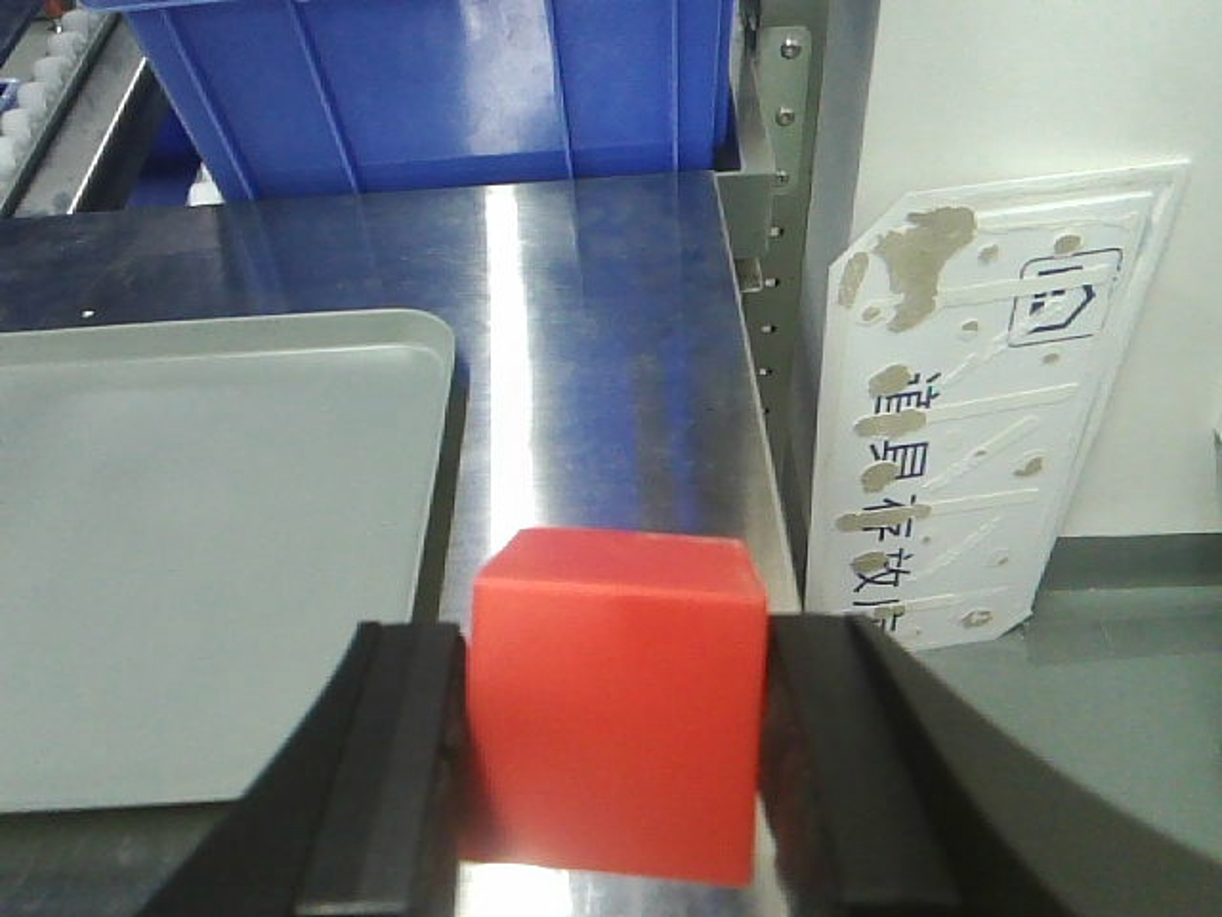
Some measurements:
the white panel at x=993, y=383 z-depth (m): 0.941
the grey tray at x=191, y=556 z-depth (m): 0.368
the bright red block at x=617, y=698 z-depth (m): 0.101
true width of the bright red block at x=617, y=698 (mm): 31
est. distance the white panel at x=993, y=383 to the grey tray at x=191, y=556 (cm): 79.2
